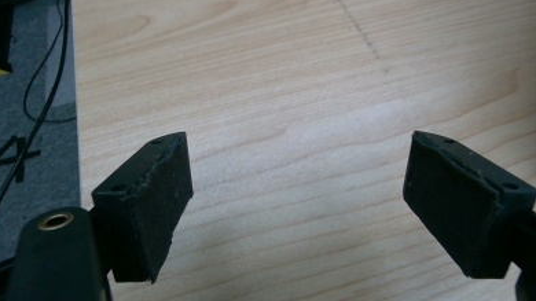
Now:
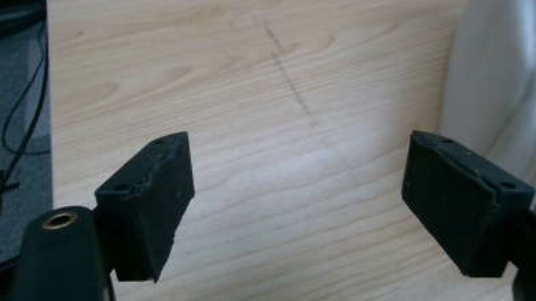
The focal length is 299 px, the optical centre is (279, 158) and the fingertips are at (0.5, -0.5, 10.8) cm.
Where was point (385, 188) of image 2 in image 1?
[480, 148]
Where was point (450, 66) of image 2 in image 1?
out of view
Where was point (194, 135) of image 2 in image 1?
[243, 77]
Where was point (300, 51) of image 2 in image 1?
out of view
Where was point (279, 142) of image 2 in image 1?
[347, 88]
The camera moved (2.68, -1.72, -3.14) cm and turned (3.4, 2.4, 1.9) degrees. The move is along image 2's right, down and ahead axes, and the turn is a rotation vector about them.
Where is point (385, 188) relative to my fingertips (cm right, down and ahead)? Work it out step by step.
Match in image 1: (480, 148)
Lens distortion: small
Without the rotation = (480, 148) rotated by (-3.4, -2.4, -1.9) degrees = (462, 160)
Disparity in x = 462 − 385 = 77 px
Pixels from centre = 462 − 279 = 183 px
Depth = (focal length × move right − pixels from centre × move ahead) ÷ disparity = (299 × 2.68 − 183 × (-3.14)) ÷ 77 = (801.32 − (-574.62)) ÷ 77 = 1375.94 ÷ 77 = 17.9 cm
Right of the camera = (x − centre x) × depth ÷ focal length = (385 − 279) × 17.9 ÷ 299 = 6.3 cm
Down from the camera = (y − centre y) × depth ÷ focal length = (188 − 158) × 17.9 ÷ 299 = 1.8 cm
From the fingertips = (right, down, depth) − fingertips = (6.3, 1.8, 17.9) − (0.5, -0.5, 10.8) = (5.8, 2.3, 7.1) cm
Between the fingers? no
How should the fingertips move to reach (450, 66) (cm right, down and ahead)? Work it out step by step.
Match in image 1: out of view, so can't triangulate
Depth by eye ≈ 22.4 cm
Right of the camera = (x − centre x) × depth ÷ focal length = (450 − 279) × 22.4 ÷ 299 = 12.8 cm
Down from the camera = (y − centre y) × depth ÷ focal length = (66 − 158) × 22.4 ÷ 299 = -6.9 cm
From the fingertips = (right, down, depth) − fingertips = (12.8, -6.9, 22.4) − (0.5, -0.5, 10.8) = (12.3, -6.4, 11.6) cm
Between the fingers? no
